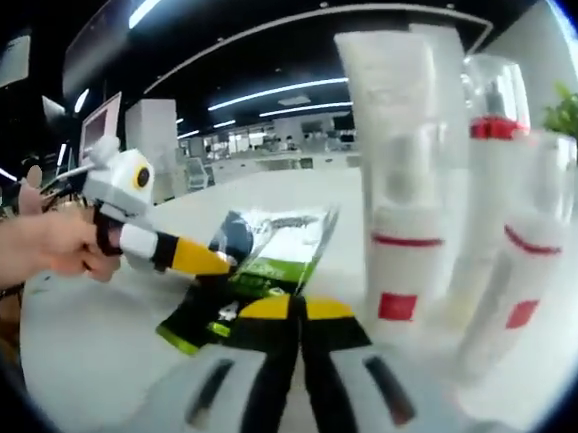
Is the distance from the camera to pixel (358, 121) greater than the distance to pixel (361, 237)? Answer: nope
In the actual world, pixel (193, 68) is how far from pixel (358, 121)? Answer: 4.458 metres
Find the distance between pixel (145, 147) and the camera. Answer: 3.589 metres
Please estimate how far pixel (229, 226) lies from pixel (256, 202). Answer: 0.310 metres
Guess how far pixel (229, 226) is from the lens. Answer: 0.184 metres
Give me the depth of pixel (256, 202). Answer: 0.490 metres
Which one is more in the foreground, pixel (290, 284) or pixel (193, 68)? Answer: pixel (290, 284)
